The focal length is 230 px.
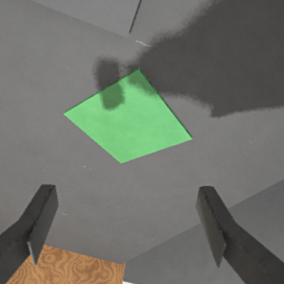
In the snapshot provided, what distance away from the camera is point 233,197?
0.296 metres

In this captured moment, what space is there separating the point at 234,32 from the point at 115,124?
4.69 inches

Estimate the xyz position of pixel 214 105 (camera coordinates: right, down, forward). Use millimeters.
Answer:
(58, -30, 190)

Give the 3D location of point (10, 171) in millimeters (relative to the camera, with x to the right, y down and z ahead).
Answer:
(-186, 41, 309)

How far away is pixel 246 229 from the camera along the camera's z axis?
191.8cm

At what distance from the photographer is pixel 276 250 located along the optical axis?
2.182m

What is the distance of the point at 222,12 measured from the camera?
0.137 meters

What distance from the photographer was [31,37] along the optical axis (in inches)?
6.20

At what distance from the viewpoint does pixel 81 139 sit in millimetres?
239

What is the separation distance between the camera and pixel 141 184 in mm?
296

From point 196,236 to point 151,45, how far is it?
2266 mm

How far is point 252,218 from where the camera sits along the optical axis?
176.9 centimetres

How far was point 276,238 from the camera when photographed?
1.990m

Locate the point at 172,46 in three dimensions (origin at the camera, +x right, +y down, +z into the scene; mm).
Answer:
(20, -65, 155)
